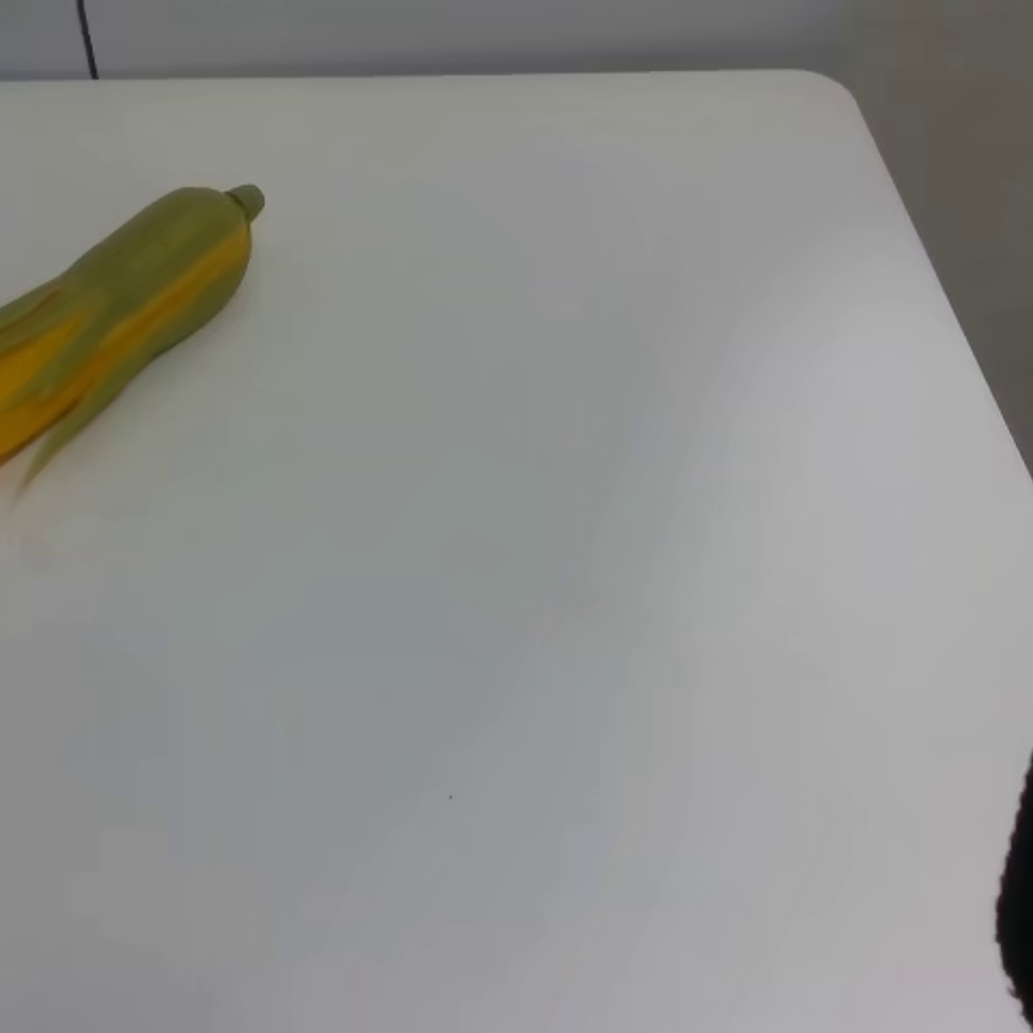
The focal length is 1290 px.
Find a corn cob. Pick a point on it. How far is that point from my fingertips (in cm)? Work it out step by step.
Where the fingertips would meet: pixel (488, 857), depth ≈ 12.0 cm
Corn cob: pixel (59, 354), depth ≈ 46.6 cm
Ahead = object depth - fingertip depth = 46.6 - 12.0 = 34.6 cm
Right of the fingertips ≈ -14.0 cm
Down from the fingertips ≈ -9.2 cm
Distance = √(ahead² + right² + down²) = √(34.6² + (-14.0)² + (-9.2)²) = 38.4 cm
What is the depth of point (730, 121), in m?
0.616
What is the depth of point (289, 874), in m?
0.372
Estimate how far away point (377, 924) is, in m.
0.363
